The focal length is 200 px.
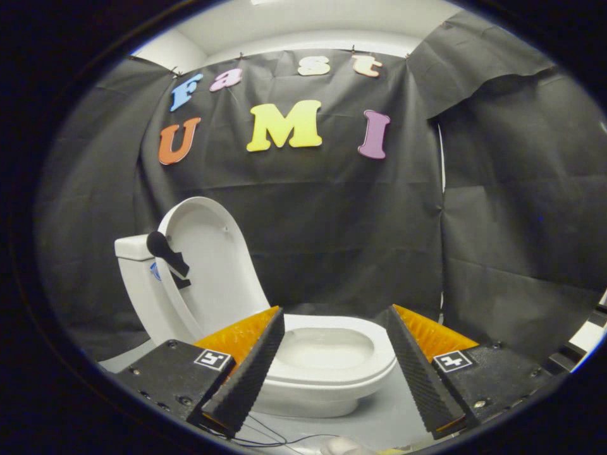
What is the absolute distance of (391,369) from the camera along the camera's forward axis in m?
0.309

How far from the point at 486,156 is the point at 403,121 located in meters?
0.555

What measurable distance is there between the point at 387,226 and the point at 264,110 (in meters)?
1.020

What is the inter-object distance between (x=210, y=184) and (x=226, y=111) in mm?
531

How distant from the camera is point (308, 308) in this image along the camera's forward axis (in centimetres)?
114.3

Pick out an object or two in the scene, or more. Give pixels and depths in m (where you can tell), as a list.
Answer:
- bowl [325,353]: 0.464 m
- handle [167,253]
- tank [133,247]

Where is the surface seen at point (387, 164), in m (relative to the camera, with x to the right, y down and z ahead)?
(0.429, -0.384, 0.954)

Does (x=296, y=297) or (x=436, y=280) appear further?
(x=296, y=297)

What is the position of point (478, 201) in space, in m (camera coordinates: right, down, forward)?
(0.664, -0.121, 0.561)

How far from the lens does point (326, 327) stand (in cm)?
51.6

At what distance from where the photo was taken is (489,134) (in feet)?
1.398

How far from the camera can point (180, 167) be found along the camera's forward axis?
1.028 metres

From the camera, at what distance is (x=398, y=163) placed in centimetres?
93.5

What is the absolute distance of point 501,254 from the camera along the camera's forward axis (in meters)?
0.444

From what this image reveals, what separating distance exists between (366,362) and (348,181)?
0.904m

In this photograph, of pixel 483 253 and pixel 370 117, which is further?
pixel 370 117

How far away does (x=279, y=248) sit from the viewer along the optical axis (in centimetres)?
107.9

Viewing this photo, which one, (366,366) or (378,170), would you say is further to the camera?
(378,170)
